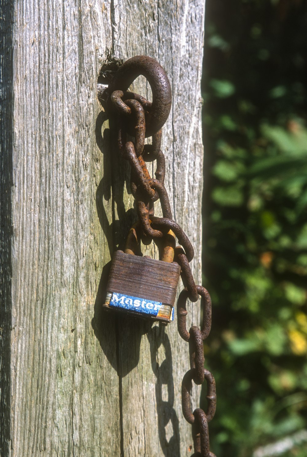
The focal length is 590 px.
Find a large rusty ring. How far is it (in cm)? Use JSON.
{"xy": [156, 87], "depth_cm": 34.6}
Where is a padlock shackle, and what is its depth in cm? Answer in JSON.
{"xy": [161, 243], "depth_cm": 35.7}
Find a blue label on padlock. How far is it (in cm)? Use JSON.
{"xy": [135, 304], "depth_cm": 34.3}
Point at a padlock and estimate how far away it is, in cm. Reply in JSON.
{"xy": [143, 281], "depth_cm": 34.8}
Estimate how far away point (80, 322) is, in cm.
36.1
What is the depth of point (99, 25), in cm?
36.7
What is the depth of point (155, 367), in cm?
39.1
